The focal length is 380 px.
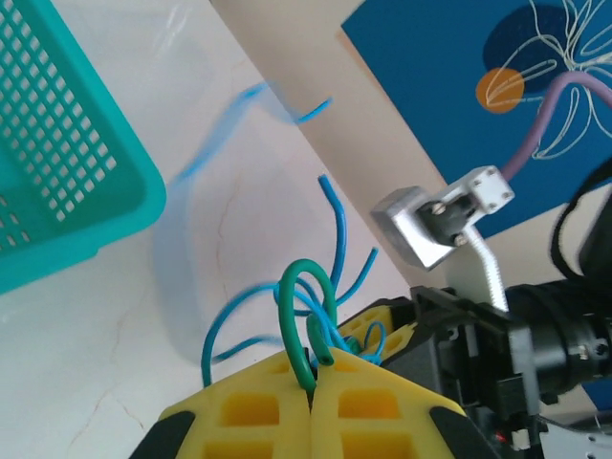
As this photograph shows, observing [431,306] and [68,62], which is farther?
[68,62]

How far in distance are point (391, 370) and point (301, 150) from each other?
458 millimetres

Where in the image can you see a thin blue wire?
[164, 249]

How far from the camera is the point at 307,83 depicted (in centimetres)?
65.4

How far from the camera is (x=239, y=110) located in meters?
0.521

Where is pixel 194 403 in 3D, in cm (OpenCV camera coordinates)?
(-2.0, 3.1, 6.7)

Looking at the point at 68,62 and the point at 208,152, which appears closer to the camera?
the point at 68,62

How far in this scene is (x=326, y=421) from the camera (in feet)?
0.200

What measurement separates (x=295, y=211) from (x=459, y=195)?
0.334 meters

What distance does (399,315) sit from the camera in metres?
0.223

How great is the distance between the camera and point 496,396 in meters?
0.163

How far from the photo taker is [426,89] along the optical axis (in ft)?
1.867

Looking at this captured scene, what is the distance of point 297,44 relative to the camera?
2.089 feet

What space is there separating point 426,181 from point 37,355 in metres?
0.553

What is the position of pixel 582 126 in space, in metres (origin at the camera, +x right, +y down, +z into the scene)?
(0.368, -0.136, 0.496)

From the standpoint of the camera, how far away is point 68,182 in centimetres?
26.4

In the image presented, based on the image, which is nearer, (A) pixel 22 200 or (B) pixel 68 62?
(B) pixel 68 62

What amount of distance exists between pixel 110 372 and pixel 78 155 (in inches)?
6.10
